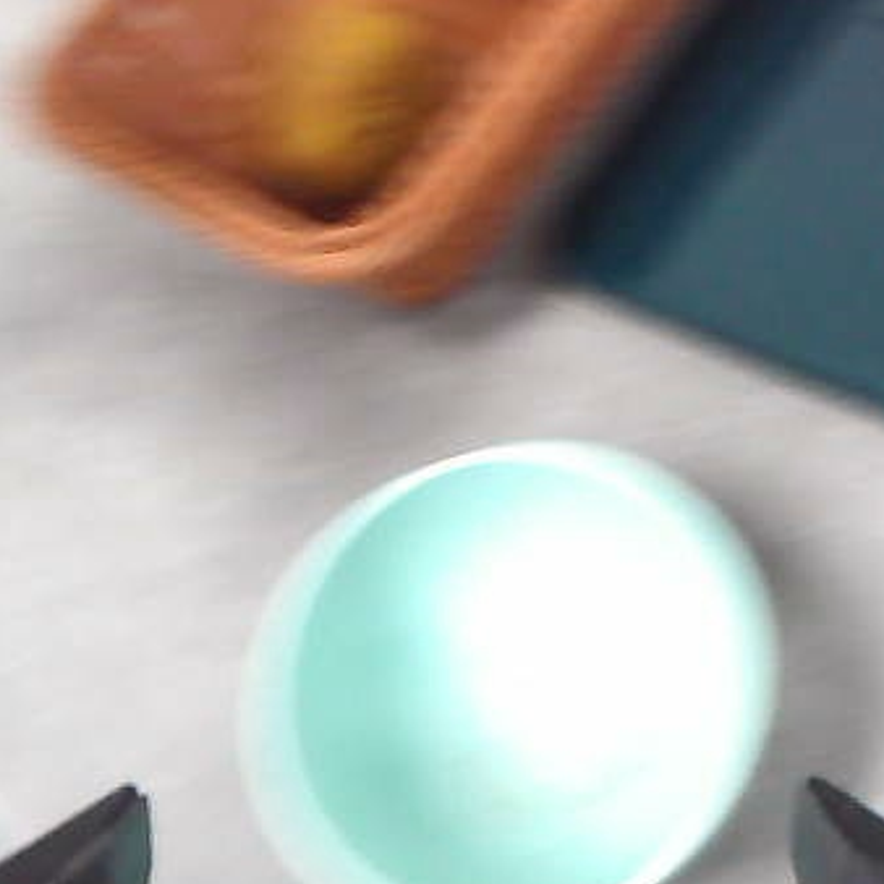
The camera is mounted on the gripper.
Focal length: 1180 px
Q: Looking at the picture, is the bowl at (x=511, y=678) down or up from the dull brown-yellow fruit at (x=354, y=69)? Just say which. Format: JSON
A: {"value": "down"}
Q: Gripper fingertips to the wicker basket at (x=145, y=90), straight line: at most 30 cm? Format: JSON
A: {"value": false}
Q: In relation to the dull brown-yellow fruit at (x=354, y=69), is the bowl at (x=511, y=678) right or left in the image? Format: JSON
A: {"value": "right"}
